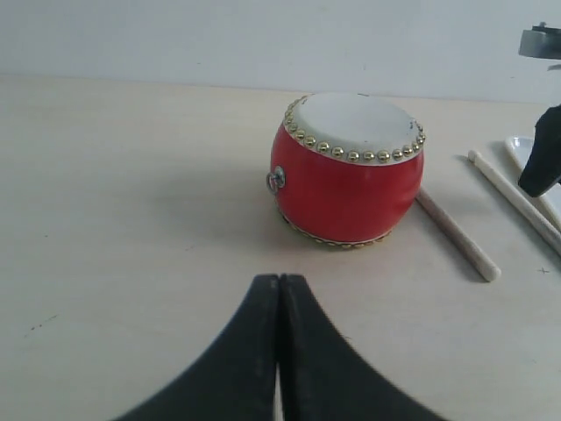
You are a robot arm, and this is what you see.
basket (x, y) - not found
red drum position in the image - (347, 168)
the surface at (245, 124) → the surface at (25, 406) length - 0.409 m
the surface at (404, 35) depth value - 0.660 m
